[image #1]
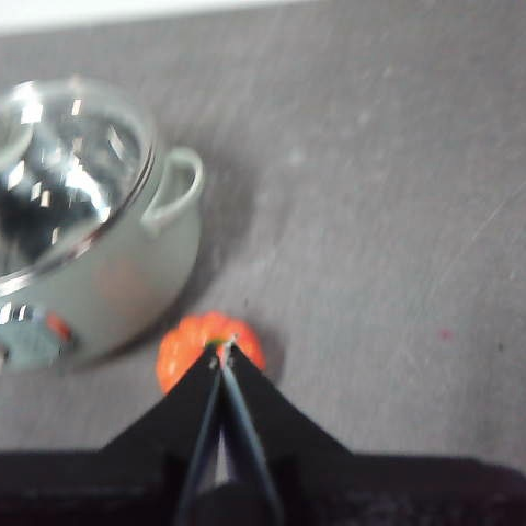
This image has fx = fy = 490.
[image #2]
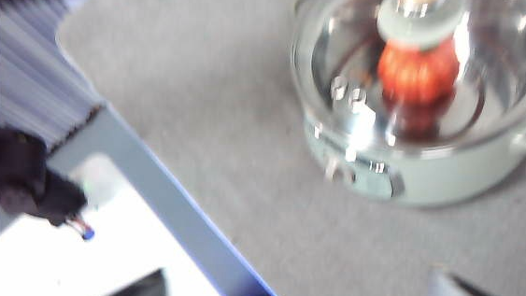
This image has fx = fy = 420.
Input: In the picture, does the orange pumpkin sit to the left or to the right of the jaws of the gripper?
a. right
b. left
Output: a
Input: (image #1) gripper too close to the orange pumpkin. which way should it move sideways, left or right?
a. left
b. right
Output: b
